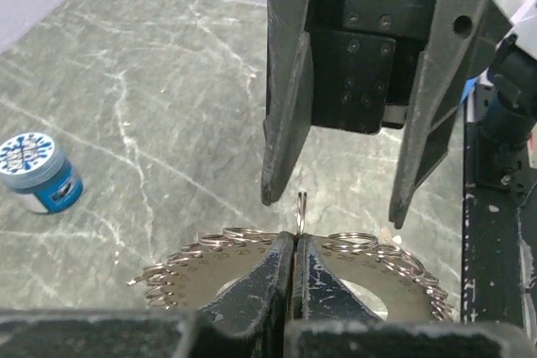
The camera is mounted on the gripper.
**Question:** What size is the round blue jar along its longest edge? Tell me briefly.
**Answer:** My estimate is 91 mm.

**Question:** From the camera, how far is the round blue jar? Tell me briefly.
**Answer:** The camera is 409 mm from the round blue jar.

